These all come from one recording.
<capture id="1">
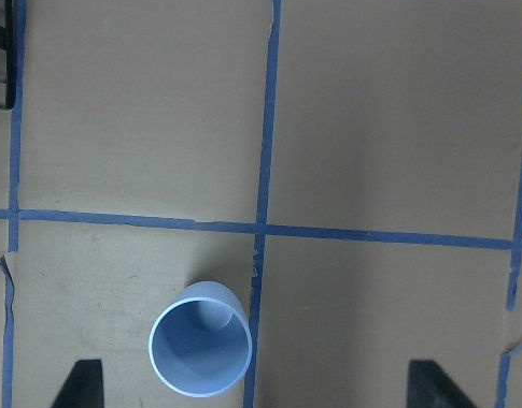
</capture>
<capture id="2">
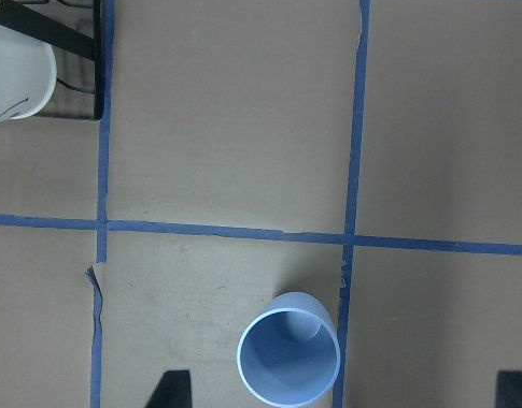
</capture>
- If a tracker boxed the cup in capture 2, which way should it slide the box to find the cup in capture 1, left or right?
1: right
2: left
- 2
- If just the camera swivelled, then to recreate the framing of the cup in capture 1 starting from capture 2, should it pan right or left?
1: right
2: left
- 1
